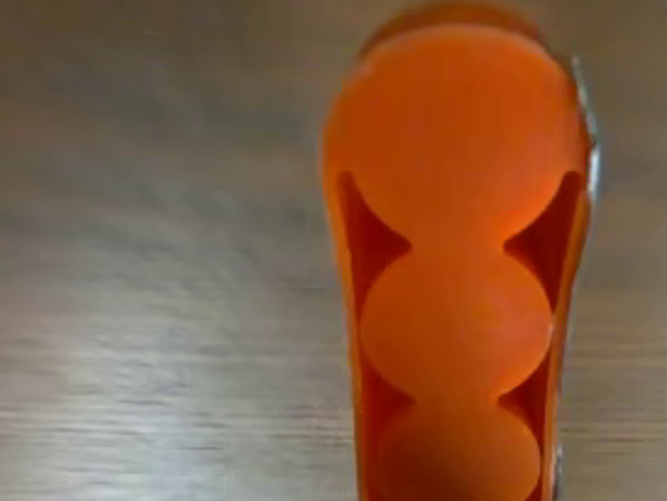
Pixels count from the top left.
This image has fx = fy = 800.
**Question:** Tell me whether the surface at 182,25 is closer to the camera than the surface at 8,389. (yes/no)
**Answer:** Yes.

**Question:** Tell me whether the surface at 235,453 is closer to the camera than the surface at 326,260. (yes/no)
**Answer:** No.

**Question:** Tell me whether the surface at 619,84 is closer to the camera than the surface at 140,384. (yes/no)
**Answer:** Yes.

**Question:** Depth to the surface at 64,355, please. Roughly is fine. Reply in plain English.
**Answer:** It's 13 cm away.

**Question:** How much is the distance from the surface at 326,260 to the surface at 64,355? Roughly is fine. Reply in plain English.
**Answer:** roughly 5 cm

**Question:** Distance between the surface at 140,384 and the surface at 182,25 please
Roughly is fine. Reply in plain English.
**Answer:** Roughly 6 cm in a straight line.

